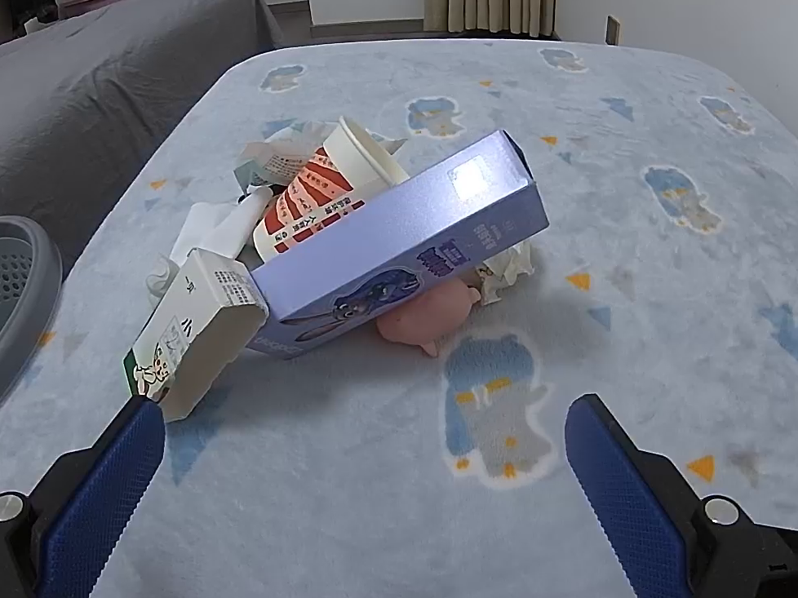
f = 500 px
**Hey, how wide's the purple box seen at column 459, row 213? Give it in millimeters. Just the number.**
47

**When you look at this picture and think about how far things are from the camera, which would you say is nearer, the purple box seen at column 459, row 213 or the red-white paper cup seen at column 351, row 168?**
purple box

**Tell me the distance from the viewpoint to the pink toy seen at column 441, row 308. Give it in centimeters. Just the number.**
23.8

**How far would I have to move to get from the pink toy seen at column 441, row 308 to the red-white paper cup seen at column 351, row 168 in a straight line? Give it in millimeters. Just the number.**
80

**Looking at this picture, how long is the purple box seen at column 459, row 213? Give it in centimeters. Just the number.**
12.6

